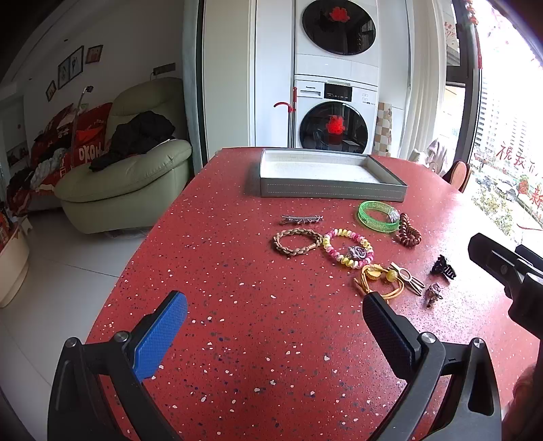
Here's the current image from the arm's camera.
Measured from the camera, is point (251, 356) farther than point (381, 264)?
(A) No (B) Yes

A

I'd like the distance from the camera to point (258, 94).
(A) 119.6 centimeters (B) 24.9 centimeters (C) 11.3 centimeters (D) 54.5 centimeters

A

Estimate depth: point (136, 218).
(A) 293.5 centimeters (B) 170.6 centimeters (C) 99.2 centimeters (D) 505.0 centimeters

C

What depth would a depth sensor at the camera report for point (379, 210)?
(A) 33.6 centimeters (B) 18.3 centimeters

A

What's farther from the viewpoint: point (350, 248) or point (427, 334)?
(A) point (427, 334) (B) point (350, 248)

B

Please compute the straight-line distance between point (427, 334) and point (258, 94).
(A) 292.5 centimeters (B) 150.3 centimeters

B

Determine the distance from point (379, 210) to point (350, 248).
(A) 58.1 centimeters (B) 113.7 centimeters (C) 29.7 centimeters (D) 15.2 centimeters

D

